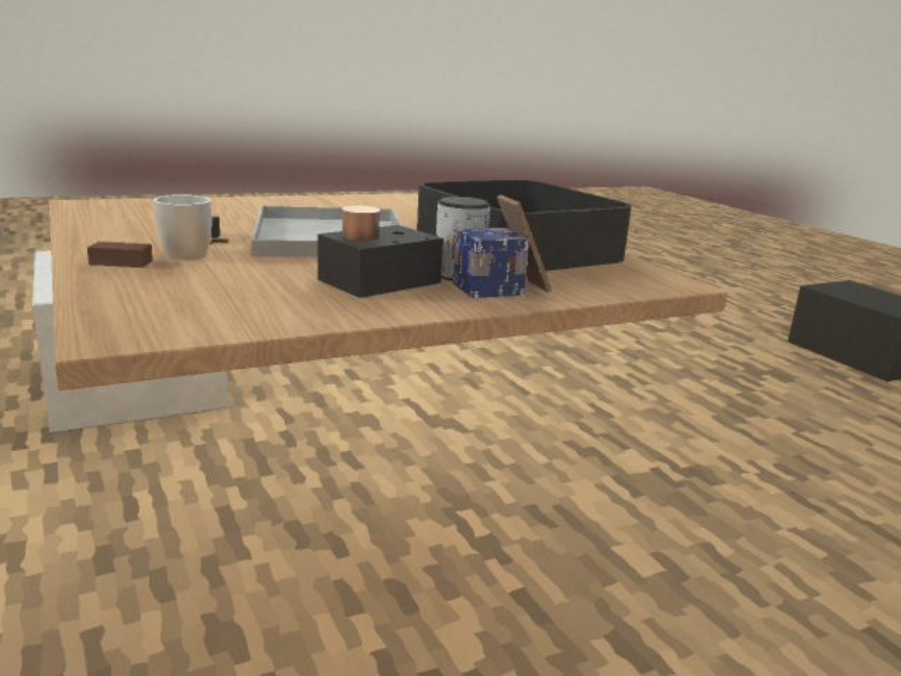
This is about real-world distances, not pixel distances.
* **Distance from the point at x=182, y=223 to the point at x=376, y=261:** 0.306 meters
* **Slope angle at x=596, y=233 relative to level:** 90 deg
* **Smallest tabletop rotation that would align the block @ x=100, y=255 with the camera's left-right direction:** 1 deg
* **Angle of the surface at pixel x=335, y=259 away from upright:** 0 deg
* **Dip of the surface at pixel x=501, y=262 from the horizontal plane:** 90 deg
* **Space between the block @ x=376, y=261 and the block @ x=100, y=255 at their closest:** 0.242 meters
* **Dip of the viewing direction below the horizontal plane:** 20 deg
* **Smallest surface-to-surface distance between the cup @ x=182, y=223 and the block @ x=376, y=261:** 0.190 meters
